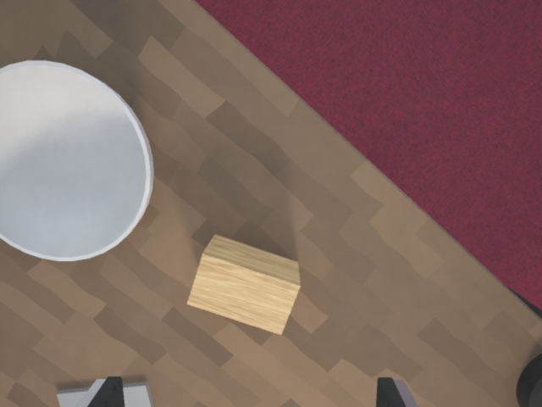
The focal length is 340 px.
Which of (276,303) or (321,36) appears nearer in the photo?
(276,303)

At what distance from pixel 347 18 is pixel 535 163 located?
707 mm

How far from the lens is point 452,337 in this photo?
0.31m

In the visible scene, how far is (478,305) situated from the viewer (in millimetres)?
305

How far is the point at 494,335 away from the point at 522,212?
948 mm

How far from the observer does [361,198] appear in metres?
0.29

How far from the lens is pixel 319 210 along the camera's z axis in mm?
292

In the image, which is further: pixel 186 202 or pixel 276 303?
pixel 186 202

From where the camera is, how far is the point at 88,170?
0.29 metres

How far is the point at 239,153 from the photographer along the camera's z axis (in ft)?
0.93

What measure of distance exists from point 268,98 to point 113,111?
12.2cm

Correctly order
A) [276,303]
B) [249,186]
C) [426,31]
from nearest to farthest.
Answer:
1. [276,303]
2. [249,186]
3. [426,31]

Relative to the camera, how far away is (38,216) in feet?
0.92

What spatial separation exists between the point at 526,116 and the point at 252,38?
0.83 m

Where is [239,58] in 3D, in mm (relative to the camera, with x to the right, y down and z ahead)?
(-25, -114, 268)

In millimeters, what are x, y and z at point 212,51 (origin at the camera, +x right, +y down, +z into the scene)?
(-46, -120, 268)

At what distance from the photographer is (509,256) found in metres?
1.09
